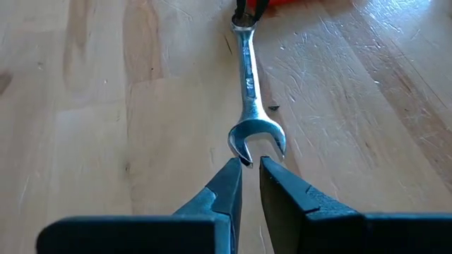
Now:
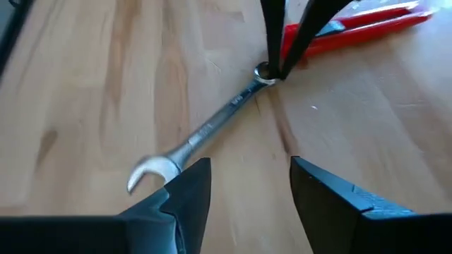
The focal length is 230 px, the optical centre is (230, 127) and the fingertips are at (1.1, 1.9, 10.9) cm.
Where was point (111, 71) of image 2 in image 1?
[74, 17]
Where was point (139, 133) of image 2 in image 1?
[108, 74]
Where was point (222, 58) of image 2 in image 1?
[191, 7]
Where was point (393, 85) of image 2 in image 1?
[352, 31]
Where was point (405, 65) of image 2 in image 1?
[362, 15]
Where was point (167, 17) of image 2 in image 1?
out of view
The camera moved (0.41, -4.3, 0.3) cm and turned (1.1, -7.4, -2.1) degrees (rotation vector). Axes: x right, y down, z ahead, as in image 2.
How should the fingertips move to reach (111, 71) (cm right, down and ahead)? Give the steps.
Match in image 1: (74, 17)
Lens distortion: small
With the camera's turn undone = (74, 17) rotated by (-1.1, 7.4, 2.1) degrees = (119, 25)
Shift in y = 25 - 71 = -46 px
Pixels from centre = 25 - 127 = -102 px
Depth = (focal length * move down - pixels from centre * move ahead) / shift = (230 * (-4.3) - (-102) * 0.3) / (-46) = (-989 - (-30.6)) / (-46) = -958.4 / (-46) = 20.8 cm
Right of the camera = (x - centre x) * depth / focal length = (111 - 230) * 20.8 / 230 = -10.8 cm
Down from the camera = (y - centre y) * depth / focal length = (71 - 127) * 20.8 / 230 = -5.1 cm
From the fingertips = (right, down, depth) - fingertips = (-10.8, -5.1, 20.8) - (1.1, 1.9, 10.9) = (-11.9, -7.0, 9.9) cm
If I closed now, would that point be between the fingertips? no
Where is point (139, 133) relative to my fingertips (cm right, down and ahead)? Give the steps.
Match in image 1: (108, 74)
Lens distortion: small
With the camera's turn undone = (108, 74) rotated by (-1.1, 7.4, 2.1) degrees = (146, 78)
Shift in y = 78 - 133 = -55 px
Pixels from centre = 78 - 127 = -49 px
Depth = (focal length * move down - pixels from centre * move ahead) / shift = (230 * (-4.3) - (-49) * 0.3) / (-55) = (-989 - (-14.7)) / (-55) = -974.3 / (-55) = 17.7 cm
Right of the camera = (x - centre x) * depth / focal length = (139 - 230) * 17.7 / 230 = -7.0 cm
Down from the camera = (y - centre y) * depth / focal length = (133 - 127) * 17.7 / 230 = 0.5 cm
From the fingertips = (right, down, depth) - fingertips = (-7.0, 0.5, 17.7) - (1.1, 1.9, 10.9) = (-8.1, -1.4, 6.8) cm
If I closed now, would that point be between the fingertips? no
